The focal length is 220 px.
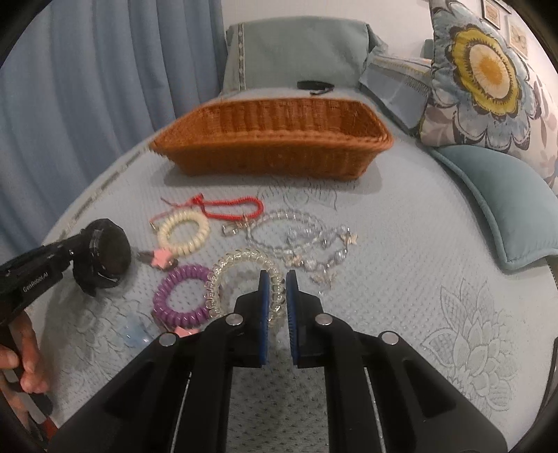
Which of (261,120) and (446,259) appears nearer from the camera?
(446,259)

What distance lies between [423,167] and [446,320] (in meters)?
0.261

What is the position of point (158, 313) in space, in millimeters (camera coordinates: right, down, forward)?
(-86, 63, 129)

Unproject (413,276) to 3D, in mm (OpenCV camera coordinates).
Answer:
(112, 41, 149)

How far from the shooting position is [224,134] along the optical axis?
35.7 cm

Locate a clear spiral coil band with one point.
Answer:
[244, 275]

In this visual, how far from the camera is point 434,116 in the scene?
27.8 centimetres

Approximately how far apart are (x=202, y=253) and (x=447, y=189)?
0.337 meters

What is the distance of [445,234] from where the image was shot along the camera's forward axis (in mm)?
183

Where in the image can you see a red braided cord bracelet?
(230, 208)

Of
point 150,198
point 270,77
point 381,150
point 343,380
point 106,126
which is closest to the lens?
point 343,380

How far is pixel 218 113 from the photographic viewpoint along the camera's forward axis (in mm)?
342

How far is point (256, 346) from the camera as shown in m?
0.064

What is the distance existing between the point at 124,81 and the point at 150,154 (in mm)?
418

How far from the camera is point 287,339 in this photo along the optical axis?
0.123 metres

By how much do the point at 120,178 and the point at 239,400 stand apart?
399 millimetres

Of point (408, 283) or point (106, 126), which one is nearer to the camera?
point (408, 283)

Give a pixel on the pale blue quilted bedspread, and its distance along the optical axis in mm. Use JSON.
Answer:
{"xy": [400, 244], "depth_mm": 173}

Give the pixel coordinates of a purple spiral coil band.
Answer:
(180,296)

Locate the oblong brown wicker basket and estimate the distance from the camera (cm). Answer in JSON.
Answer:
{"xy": [271, 139], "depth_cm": 19.1}

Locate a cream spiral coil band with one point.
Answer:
[183,231]

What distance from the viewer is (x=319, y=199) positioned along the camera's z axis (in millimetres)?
217

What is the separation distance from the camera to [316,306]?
0.085 metres
